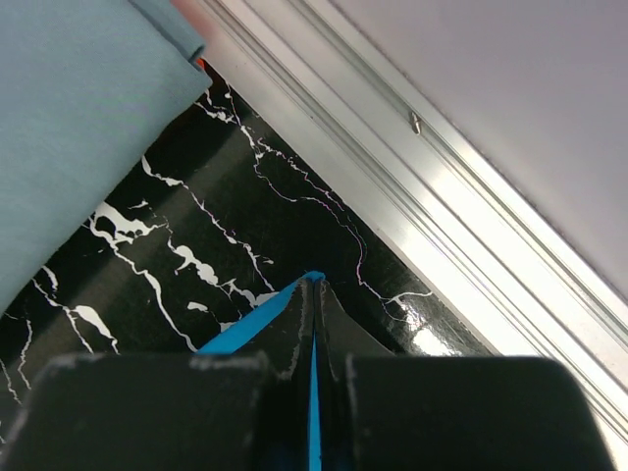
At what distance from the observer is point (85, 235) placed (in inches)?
8.38

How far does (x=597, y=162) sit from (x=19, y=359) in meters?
0.331

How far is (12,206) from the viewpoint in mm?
163

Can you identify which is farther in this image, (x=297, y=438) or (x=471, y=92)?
(x=471, y=92)

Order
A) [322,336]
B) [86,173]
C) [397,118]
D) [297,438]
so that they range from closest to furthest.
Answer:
[297,438] < [322,336] < [86,173] < [397,118]

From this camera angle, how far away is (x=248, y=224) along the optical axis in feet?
0.657

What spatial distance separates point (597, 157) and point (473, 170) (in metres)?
0.057

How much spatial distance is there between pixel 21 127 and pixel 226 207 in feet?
0.300

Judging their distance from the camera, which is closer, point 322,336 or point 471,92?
point 322,336

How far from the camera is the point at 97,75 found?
0.151 m

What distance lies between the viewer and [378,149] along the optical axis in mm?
189

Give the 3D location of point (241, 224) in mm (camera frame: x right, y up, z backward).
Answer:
(-40, 8, -201)

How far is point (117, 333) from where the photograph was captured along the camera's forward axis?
216 millimetres

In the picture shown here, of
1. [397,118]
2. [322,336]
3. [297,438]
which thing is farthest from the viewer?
[397,118]

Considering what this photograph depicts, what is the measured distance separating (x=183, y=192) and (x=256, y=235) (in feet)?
0.149

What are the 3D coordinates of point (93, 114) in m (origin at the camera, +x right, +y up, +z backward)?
(-0.091, 0.051, -0.155)

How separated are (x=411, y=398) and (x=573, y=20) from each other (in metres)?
0.212

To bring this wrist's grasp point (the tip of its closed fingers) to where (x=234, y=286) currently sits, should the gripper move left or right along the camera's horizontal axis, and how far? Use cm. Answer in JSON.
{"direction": "left", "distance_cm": 4.3}

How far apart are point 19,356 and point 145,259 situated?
103 mm

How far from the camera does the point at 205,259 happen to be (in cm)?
20.5

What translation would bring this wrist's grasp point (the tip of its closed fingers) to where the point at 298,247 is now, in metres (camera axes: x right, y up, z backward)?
(-0.008, 0.015, -0.049)

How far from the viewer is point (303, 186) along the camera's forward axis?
195 millimetres

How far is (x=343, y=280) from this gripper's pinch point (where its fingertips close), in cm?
5.0

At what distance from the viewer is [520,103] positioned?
0.591 feet

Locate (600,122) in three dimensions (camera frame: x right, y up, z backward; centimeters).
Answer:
(13.1, 5.5, -17.7)

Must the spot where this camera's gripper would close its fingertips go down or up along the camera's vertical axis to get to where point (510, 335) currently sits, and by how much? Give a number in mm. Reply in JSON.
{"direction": "down", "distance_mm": 28}

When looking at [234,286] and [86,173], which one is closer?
[86,173]
